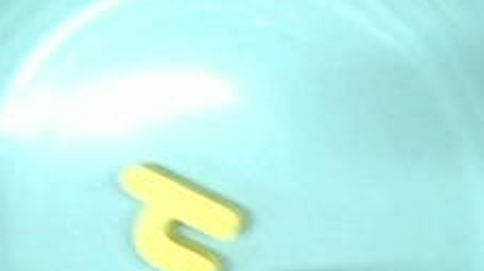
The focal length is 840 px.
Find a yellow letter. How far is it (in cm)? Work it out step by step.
Position in the image: (179, 222)
Opposite edges: (150, 265), (191, 184)
Apparent size = √((191 - 150)² + (265 - 184)²) = 91 px
True size ≈ 2.5 cm
Distance from the camera = focal length × true size / apparent size = 840 × 2.5 / 91 = 23.1 cm
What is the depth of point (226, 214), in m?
0.22
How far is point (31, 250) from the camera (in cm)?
23.4
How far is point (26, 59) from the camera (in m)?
0.23
